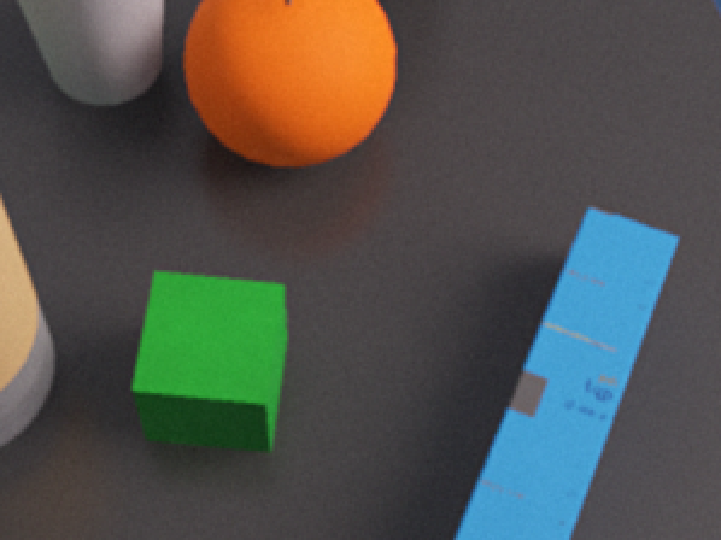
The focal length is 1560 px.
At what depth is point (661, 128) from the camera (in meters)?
0.658

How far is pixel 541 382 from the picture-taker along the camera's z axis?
557 mm

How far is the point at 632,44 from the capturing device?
0.678m

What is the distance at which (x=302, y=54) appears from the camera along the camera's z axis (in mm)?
583

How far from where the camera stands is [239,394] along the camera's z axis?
0.547 m

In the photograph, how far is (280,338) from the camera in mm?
580

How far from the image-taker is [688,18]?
68.5 cm
